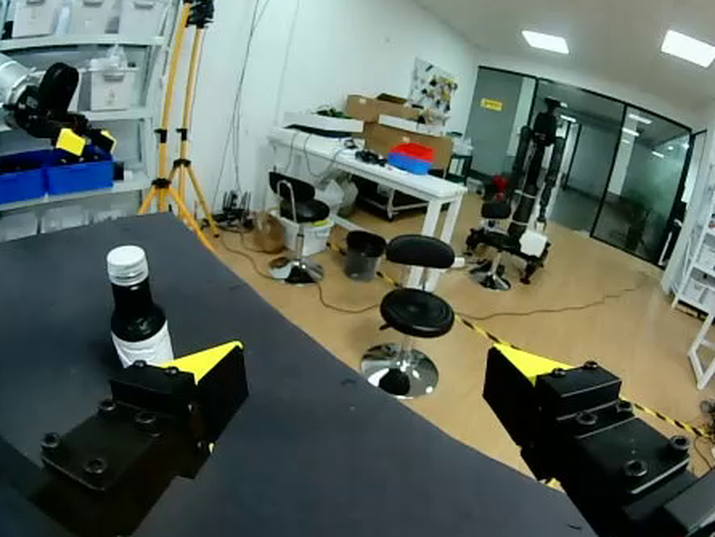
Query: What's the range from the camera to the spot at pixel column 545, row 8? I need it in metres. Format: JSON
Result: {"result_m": 2.15}
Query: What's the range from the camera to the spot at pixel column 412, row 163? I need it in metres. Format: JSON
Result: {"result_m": 1.97}
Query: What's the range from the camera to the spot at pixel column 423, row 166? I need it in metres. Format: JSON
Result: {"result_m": 1.97}
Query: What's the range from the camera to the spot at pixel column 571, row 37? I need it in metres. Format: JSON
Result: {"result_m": 2.54}
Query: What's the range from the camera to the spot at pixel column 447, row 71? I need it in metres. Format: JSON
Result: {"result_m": 3.99}
